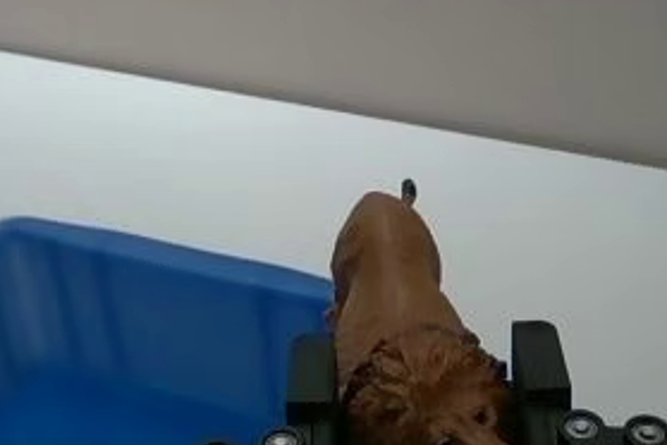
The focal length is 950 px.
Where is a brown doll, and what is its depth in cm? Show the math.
Position in the image: (398, 295)
Edges: (338, 382), (497, 364)
Apparent span = √((497 − 338)² + (382 − 364)²) = 160 px
True span ≈ 2.6 cm
Distance from the camera = focal length × true span ÷ apparent span = 950 × 2.6 ÷ 160 = 15.4 cm
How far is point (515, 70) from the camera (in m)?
0.575
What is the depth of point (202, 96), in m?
0.636
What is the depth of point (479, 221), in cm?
50.7
